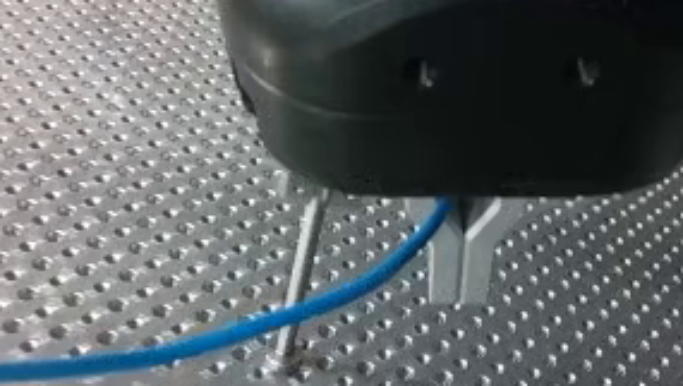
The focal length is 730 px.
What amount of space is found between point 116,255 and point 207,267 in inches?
1.77

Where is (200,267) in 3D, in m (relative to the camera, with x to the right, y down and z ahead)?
(-0.073, 0.039, 0.385)

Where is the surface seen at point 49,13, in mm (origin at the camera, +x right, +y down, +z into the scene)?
(-205, -125, 547)

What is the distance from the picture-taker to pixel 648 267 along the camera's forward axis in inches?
17.78

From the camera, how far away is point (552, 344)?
0.384m

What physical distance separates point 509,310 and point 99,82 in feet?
0.983

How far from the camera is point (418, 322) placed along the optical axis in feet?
1.245

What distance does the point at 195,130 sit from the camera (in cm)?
47.5

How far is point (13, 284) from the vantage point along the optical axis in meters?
0.354

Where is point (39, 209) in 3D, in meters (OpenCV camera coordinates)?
(-0.156, 0.009, 0.395)

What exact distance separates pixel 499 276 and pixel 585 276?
0.057m

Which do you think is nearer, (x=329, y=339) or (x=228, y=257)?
(x=329, y=339)

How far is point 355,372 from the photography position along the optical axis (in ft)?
1.137

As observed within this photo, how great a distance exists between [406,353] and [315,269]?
0.070 metres

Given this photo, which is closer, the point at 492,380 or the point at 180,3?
the point at 492,380

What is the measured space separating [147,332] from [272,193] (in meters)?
0.126

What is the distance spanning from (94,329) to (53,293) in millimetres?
29

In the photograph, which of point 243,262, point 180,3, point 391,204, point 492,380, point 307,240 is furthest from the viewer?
point 180,3

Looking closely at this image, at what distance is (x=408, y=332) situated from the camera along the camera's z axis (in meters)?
0.372

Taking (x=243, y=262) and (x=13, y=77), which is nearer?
(x=243, y=262)

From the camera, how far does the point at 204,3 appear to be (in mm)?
608

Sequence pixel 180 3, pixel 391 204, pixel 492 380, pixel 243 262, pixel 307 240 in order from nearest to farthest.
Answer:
pixel 307 240 < pixel 492 380 < pixel 243 262 < pixel 391 204 < pixel 180 3

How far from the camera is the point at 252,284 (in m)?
0.380
